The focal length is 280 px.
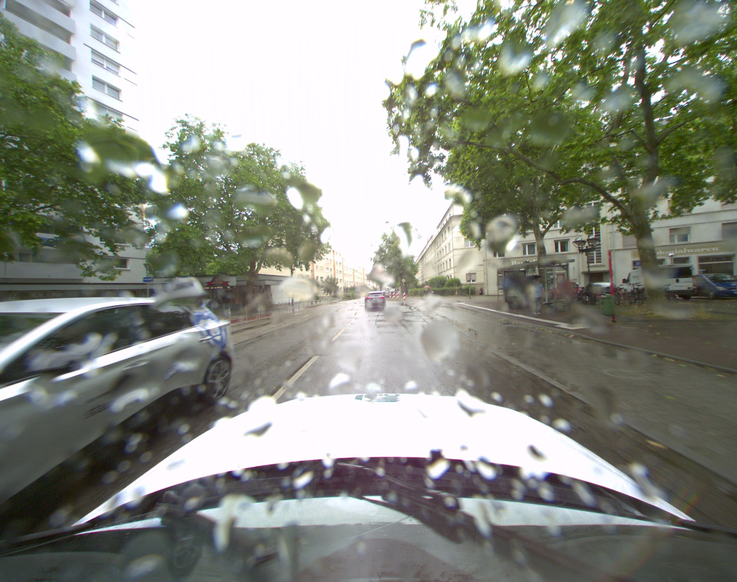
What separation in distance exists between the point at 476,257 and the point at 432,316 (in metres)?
34.0

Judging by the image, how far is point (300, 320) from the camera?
15429 millimetres

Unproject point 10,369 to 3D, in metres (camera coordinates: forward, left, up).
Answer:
(1.77, 2.33, -0.51)

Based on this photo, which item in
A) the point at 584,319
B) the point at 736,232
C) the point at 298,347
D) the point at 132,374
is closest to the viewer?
the point at 132,374

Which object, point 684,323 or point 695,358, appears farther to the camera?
point 684,323

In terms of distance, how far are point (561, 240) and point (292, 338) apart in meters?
36.3

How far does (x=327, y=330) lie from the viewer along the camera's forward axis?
11.1 m

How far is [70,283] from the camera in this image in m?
27.4

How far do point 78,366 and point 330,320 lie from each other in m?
12.9

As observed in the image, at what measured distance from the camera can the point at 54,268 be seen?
2622cm

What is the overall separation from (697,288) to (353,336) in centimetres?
2080

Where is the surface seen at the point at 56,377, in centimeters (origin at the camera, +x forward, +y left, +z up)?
(198, 228, -62)

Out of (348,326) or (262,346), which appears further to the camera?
(348,326)

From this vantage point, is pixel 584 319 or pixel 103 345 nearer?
pixel 103 345

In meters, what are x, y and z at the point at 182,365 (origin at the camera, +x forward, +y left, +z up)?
(3.19, 2.21, -0.87)

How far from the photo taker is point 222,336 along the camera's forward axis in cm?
406

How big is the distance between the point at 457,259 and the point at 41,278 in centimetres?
5043

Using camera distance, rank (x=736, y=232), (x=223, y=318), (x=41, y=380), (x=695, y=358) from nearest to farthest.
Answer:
(x=41, y=380), (x=223, y=318), (x=695, y=358), (x=736, y=232)

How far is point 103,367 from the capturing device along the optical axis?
89.1 inches

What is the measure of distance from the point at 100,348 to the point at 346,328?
9.07 meters

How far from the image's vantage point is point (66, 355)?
2150mm

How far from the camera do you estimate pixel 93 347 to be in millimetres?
2465

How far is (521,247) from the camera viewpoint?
35383 millimetres
